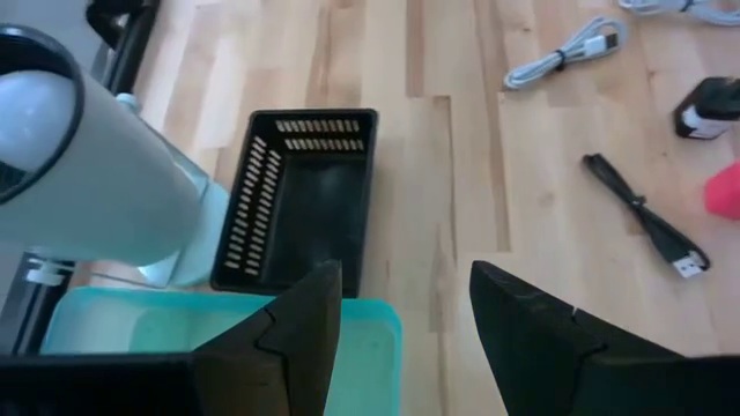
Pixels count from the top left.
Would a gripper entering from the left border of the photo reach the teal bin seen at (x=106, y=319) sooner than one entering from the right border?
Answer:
yes
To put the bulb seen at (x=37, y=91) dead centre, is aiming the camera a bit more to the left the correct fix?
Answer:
yes
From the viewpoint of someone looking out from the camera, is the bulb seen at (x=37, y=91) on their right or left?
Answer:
left
